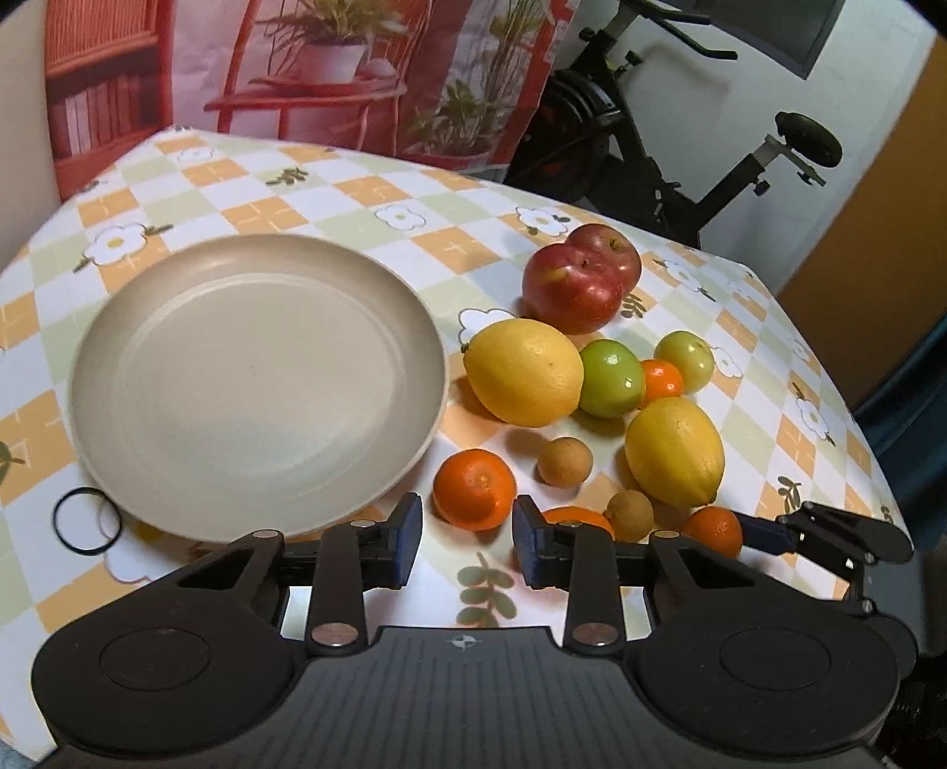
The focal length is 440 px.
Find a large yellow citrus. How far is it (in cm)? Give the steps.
Location: (524, 370)
Edge pixels: (505, 320), (547, 424)
Size in the image = sqrt((547 - 505)^2 + (424 - 320)^2) = 112 px
Physical size ≈ 5.6 cm
Distance = focal length * physical size / size in the image = 440 * 5.6 / 112 = 22.0 cm
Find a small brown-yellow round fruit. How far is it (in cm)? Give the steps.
Location: (563, 463)
Edge pixels: (565, 437), (565, 487)
Size in the image = 487 - 437 = 50 px
Physical size ≈ 2.5 cm
Distance = focal length * physical size / size in the image = 440 * 2.5 / 50 = 22.0 cm
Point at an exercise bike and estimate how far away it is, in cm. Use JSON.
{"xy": [563, 161], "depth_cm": 124.1}
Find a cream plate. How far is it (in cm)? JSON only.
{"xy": [261, 380], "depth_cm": 20.8}
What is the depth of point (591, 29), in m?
0.941
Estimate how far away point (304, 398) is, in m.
0.209
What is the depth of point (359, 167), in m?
0.395
